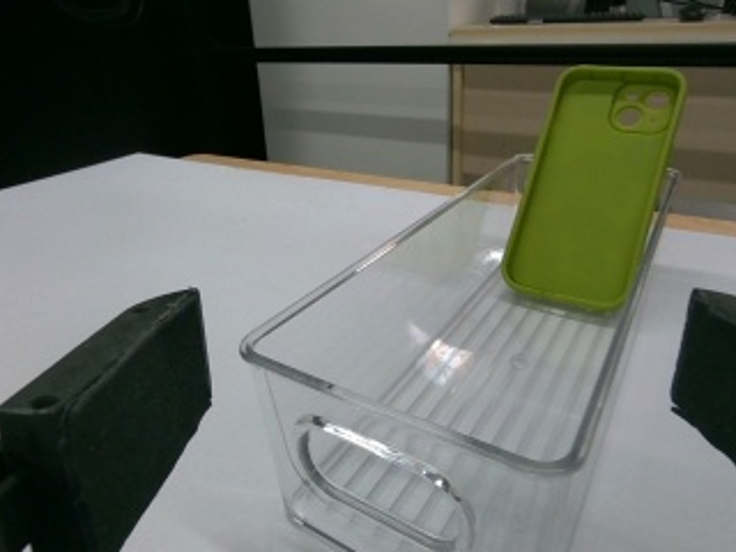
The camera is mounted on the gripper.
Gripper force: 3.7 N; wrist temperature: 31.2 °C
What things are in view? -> A clear plastic bin, a green phone case, black gripper fingers and a white-covered table are in view.
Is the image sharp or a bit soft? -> A bit soft and grainy.
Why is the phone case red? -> It isn't red; it's lime green.
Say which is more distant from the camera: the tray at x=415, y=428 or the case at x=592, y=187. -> case
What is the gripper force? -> The gripper force is 3.7 N.
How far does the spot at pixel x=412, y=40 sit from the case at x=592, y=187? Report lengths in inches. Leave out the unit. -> 51.6
